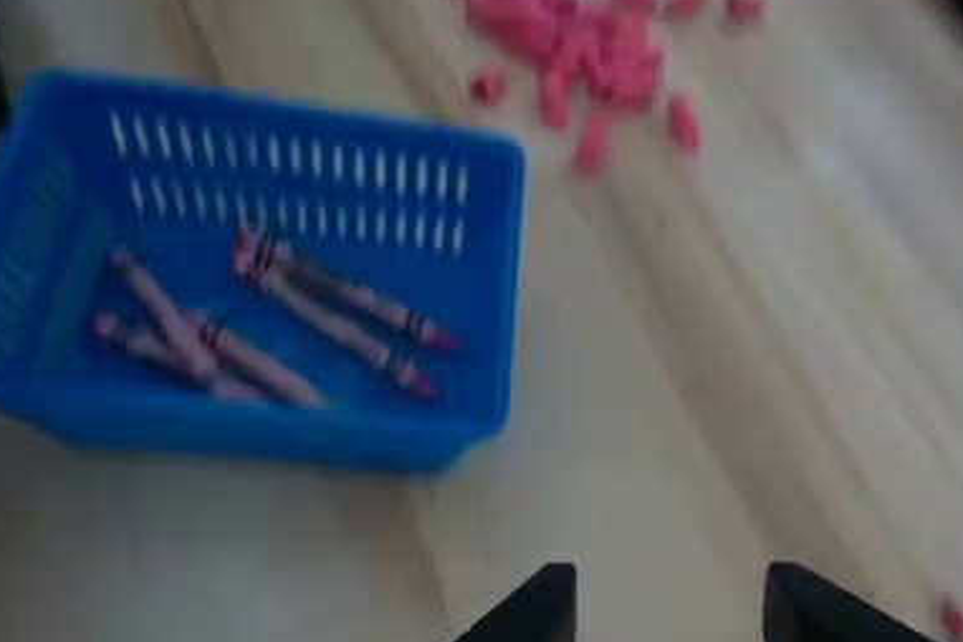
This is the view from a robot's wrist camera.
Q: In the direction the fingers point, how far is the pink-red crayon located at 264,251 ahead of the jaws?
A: The fingertips would draw level with the pink-red crayon located at 264,251 after a forward move of 20 cm.
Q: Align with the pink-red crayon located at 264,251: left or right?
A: Compared with the jaws, the pink-red crayon located at 264,251 is off to the left.
